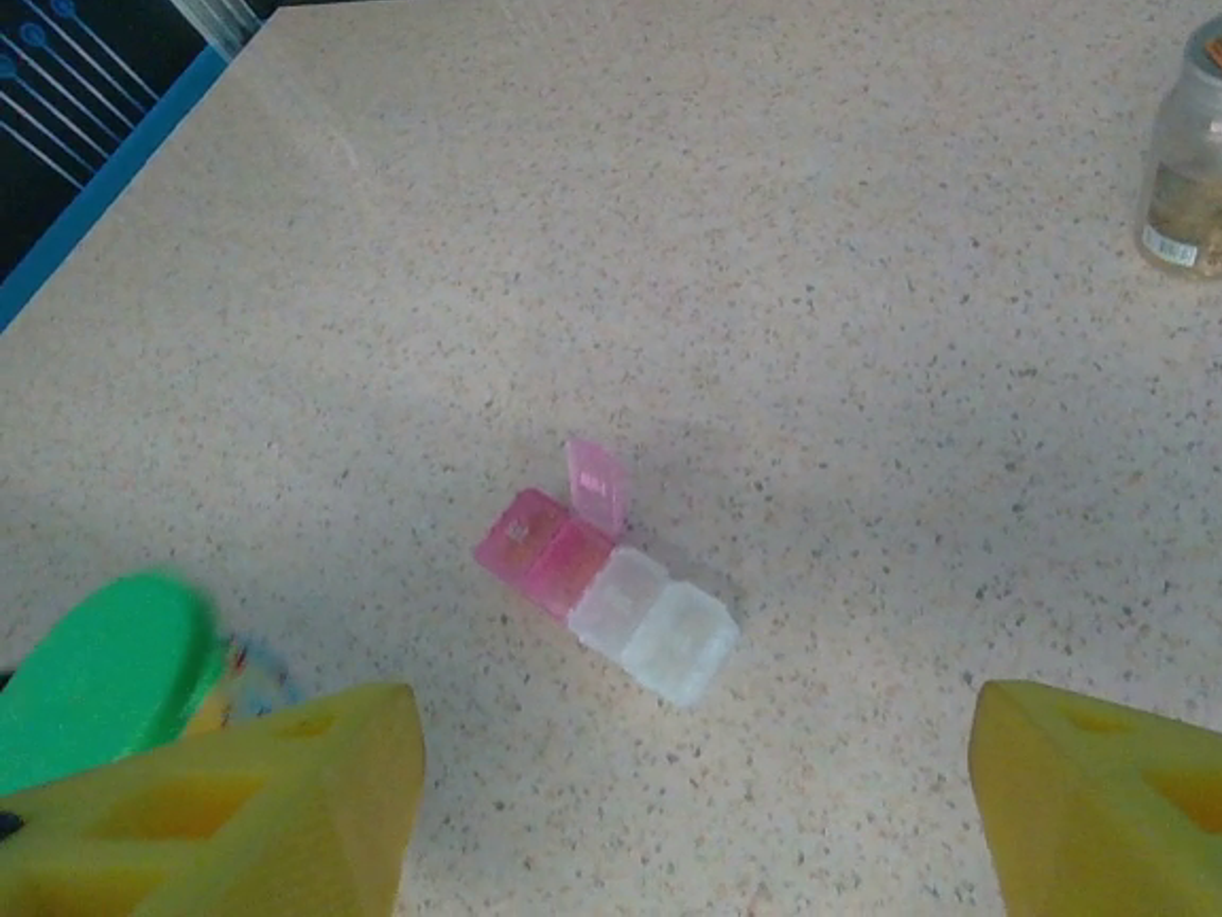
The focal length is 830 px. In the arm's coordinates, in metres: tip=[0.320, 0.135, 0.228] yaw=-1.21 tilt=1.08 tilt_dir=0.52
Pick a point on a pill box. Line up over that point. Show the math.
Pill box: at (612, 595)
Where the gripper would land: (891, 883)
Gap right in the picture ≈ -0.091 m
Gap up in the picture ≈ 0.099 m
Picture right, in the arm's axes = (cos(yaw), sin(yaw)) = (cos(-1.21), sin(-1.21)) = (0.353, -0.936)
Picture up, in the arm's axes = (-sin(yaw), cos(yaw)) = (0.936, 0.353)
Move = gap right × picture right + gap up × picture up = -0.091 × (0.353, -0.936) + 0.099 × (0.936, 0.353) = (0.061, 0.120) m
New position = tip + move = (0.320, 0.135) + (0.061, 0.120) = (0.381, 0.255) m
Length of the move = √(0.061² + 0.120²) = 0.135 m
Already lined up (within 0.02 m)? 0.135 ≥ 0.02, so no
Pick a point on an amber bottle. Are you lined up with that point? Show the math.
Amber bottle: at (1216, 145)
Where the gripper would land: (891, 883)
Gap right in the picture ≈ 0.150 m
Gap up in the picture ≈ 0.213 m
Picture right, in the arm's axes = (cos(yaw), sin(yaw)) = (cos(-1.21), sin(-1.21)) = (0.353, -0.936)
Picture up, in the arm's axes = (-sin(yaw), cos(yaw)) = (0.936, 0.353)
Move = gap right × picture right + gap up × picture up = 0.150 × (0.353, -0.936) + 0.213 × (0.936, 0.353) = (0.252, -0.065) m
New position = tip + move = (0.320, 0.135) + (0.252, -0.065) = (0.572, 0.070) m
Length of the move = √(0.252² + (-0.065)²) = 0.260 m
Lined up (within 0.02 m)? 0.260 ≥ 0.02, so no
